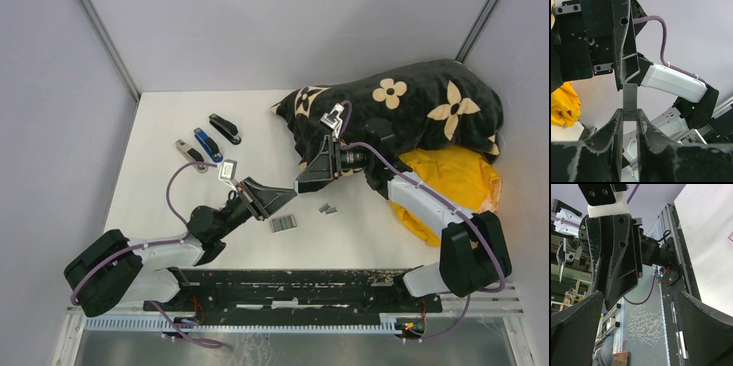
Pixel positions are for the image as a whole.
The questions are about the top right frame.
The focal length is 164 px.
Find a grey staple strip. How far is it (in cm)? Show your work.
Pixel: (630, 101)
Opposite edges: (630, 83), (630, 120)
Apparent size = 120 − 83 = 37 px
Actual size ≈ 3.2 cm
Depth = focal length × actual size / apparent size = 164 × 3.2 / 37 = 14.2 cm
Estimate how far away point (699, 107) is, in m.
0.424
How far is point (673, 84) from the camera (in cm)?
37.9
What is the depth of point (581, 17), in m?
0.213
